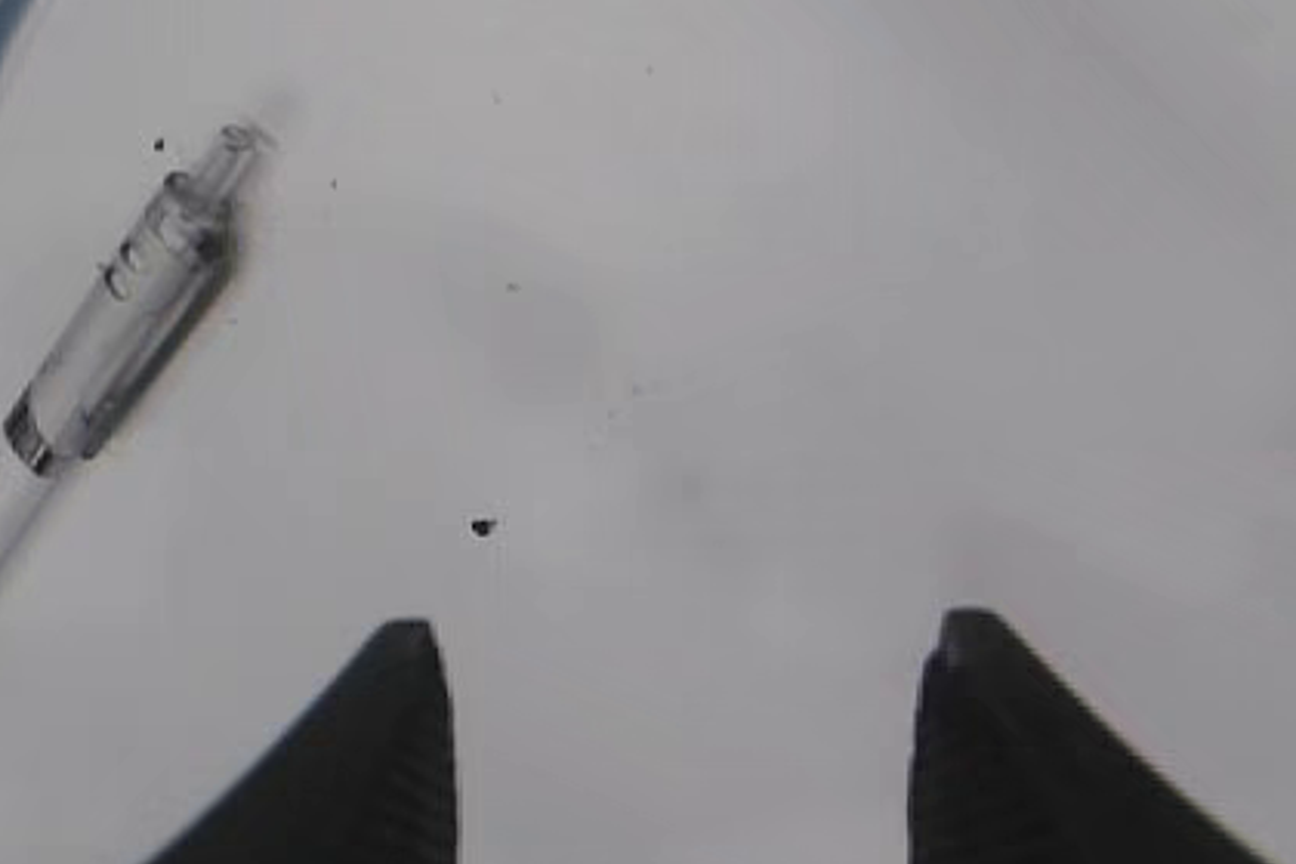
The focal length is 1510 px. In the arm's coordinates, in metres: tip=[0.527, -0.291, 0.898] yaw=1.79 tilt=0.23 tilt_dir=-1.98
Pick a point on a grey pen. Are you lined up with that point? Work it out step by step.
Grey pen: at (165, 276)
Where the gripper would land: (793, 303)
Offset right in the picture: about -0.095 m
Offset up in the picture: about 0.002 m
Picture right, in the arm's axes = (cos(yaw), sin(yaw)) = (cos(1.79), sin(1.79)) = (-0.217, 0.976)
Picture up, in the arm's axes = (-sin(yaw), cos(yaw)) = (-0.976, -0.217)
Move = offset right * picture right + offset up * picture up = -0.095 * (-0.217, 0.976) + 0.002 * (-0.976, -0.217) = (0.019, -0.093) m
Goal = tip + move = (0.527, -0.291) + (0.019, -0.093) = (0.546, -0.384) m
Length of the move = sqrt(0.019^2 + (-0.093)^2) = 0.095 m
Lined up (within 0.02 m)? 0.095 >= 0.02, so no
